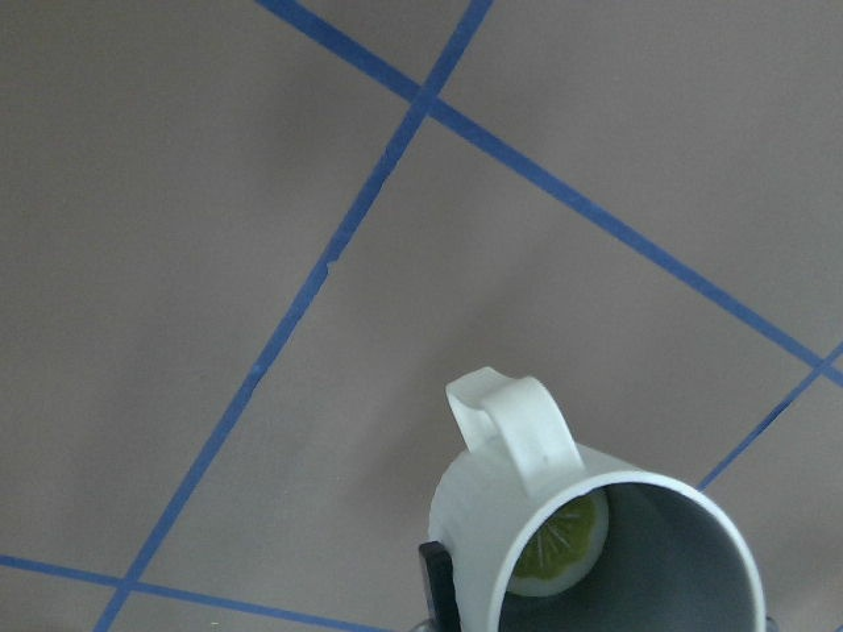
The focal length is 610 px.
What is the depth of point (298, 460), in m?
0.42
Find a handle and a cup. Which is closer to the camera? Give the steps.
Handle: pixel (493, 404), depth ~ 17.3 cm
Cup: pixel (675, 569), depth ~ 19.5 cm
Compare the depths: 17.3 < 19.5
Closer: handle
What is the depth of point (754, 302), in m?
0.44
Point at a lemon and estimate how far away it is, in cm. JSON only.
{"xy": [560, 553], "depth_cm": 21.9}
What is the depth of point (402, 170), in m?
0.33
